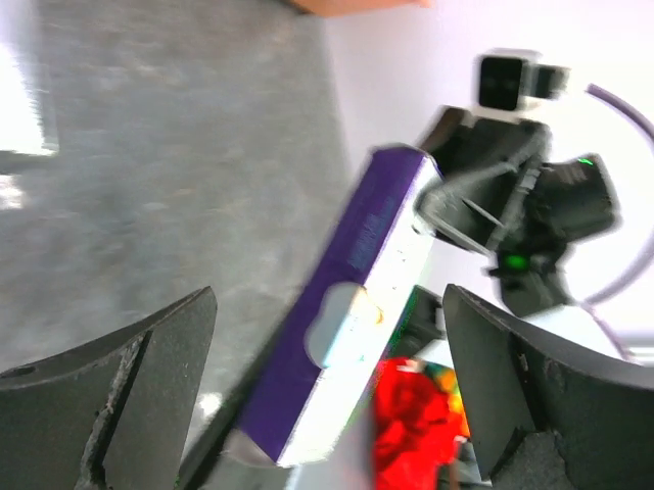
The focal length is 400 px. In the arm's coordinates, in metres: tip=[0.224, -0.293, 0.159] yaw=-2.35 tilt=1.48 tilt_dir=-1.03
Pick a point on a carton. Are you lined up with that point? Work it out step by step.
Carton: pixel (339, 326)
Going straight down, the gripper lands at: (44, 326)
Offset right in the picture ≈ 0.074 m
Offset up in the picture ≈ 0.007 m
Picture right, in the arm's axes = (cos(yaw), sin(yaw)) = (cos(-2.35), sin(-2.35)) = (-0.703, -0.711)
Picture up, in the arm's axes = (-sin(yaw), cos(yaw)) = (0.711, -0.703)
Move = offset right × picture right + offset up × picture up = 0.074 × (-0.703, -0.711) + 0.007 × (0.711, -0.703) = (-0.047, -0.058) m
Goal = tip + move = (0.224, -0.293) + (-0.047, -0.058) = (0.177, -0.351) m
Length of the move = √((-0.047)² + (-0.058)²) = 0.075 m
Lined up (within 0.02 m)? 0.075 ≥ 0.02, so no
